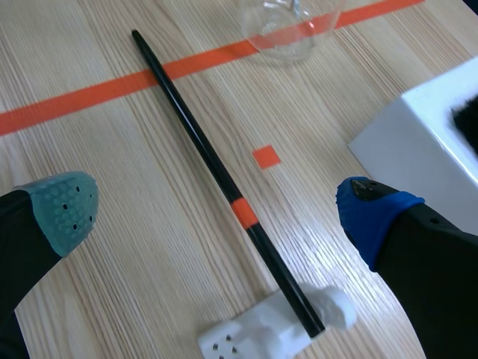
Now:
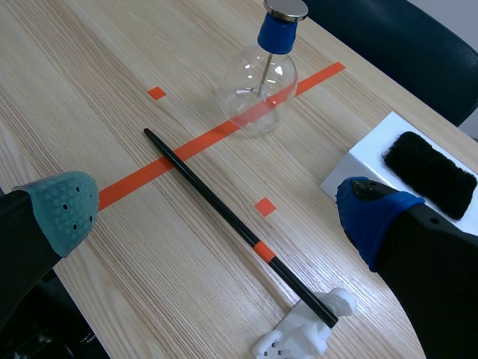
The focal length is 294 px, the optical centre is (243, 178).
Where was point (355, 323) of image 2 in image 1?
[351, 334]
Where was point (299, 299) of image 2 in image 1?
[279, 288]
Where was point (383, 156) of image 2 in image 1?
[454, 112]
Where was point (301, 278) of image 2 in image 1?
[291, 259]
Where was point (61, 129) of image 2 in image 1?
[28, 13]
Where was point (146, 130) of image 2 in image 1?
[134, 32]
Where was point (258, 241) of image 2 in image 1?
[239, 197]
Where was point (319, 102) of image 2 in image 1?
[375, 39]
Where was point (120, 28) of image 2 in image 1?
out of view
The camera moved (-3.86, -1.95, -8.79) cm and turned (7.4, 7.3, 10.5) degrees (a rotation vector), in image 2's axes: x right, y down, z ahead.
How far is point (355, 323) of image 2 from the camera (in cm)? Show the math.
Match in image 1: (351, 334)
Lens distortion: small
Corrected for the turn = (351, 334) rotated by (-7.4, -7.3, -10.5) degrees = (347, 357)
Shift in y = 357 - 323 = 34 px
Pixels from centre = 357 - 178 = 179 px
Depth = (focal length × move down - pixels from centre × move ahead) / shift = (294 × (-1.95) - 179 × (-8.79)) / 34 = (-573.3 - (-1573.41)) / 34 = 1000.11 / 34 = 29.4 cm
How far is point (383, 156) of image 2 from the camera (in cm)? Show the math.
Match in image 1: (454, 112)
Lens distortion: small
Corrected for the turn = (454, 112) rotated by (-7.4, -7.3, -10.5) degrees = (387, 124)
Shift in y = 124 - 156 = -32 px
Pixels from centre = 124 - 178 = -54 px
Depth = (focal length × move down - pixels from centre × move ahead) / shift = (294 × (-1.95) - (-54) × (-8.79)) / (-32) = (-573.3 - 474.66) / (-32) = -1047.96 / (-32) = 32.7 cm
